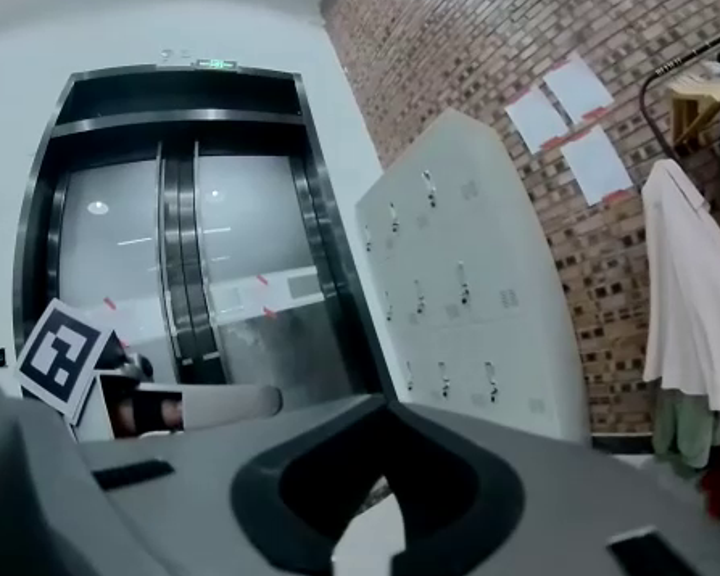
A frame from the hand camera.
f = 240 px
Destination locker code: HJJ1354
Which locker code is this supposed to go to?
HJJ1354

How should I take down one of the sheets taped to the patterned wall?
Peel the tape off slowly to avoid tearing it.

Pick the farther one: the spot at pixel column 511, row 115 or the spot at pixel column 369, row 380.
The spot at pixel column 369, row 380.

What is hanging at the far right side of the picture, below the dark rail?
It's a pale, whitish garment, with something greenish beneath it.

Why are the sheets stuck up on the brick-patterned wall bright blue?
They aren't bright blue; the sheets on that wall are white or very pale.

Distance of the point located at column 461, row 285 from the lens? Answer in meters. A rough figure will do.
Approximately 1.0m.

